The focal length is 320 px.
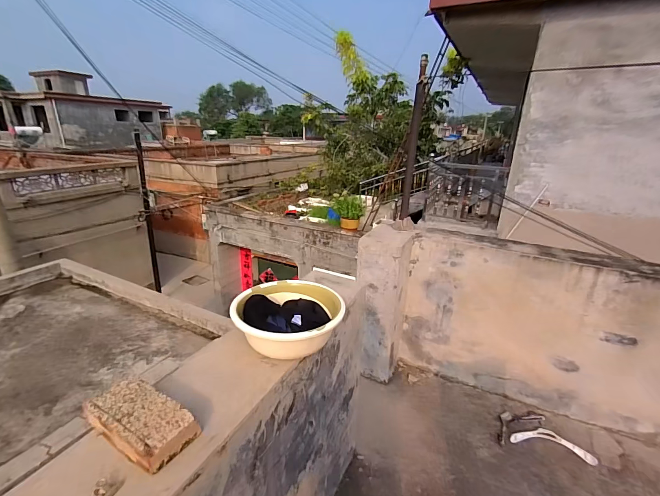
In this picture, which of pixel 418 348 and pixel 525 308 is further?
pixel 418 348

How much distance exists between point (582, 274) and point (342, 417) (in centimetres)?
142.3

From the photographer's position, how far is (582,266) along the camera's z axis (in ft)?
5.526

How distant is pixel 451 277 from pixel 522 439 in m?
0.947

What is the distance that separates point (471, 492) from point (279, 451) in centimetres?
115.9

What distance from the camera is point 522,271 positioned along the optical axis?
180.9cm

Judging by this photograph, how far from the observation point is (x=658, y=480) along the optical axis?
5.281 feet

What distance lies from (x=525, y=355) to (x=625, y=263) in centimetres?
73.2

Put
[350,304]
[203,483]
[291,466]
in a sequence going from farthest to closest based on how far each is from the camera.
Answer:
[350,304]
[291,466]
[203,483]

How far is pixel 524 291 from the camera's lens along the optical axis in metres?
1.847

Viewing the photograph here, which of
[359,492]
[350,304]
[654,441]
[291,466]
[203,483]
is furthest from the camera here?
[654,441]

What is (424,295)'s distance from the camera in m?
2.137

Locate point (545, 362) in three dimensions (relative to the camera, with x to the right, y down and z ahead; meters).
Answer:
(1.286, 0.682, 1.933)

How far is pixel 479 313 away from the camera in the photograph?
6.663 ft

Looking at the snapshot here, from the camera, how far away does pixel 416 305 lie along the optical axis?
2.187 m

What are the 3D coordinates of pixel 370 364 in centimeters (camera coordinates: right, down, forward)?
(27.1, 77.4, 216.4)

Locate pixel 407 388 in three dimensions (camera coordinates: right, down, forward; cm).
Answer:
(51.2, 92.4, 214.0)

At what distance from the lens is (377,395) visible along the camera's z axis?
6.798 ft

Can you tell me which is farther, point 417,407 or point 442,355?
point 442,355

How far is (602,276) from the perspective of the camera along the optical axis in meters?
1.653

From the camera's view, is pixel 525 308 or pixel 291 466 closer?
pixel 291 466

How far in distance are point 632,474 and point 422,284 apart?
4.507ft

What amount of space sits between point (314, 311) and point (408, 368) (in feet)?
5.246
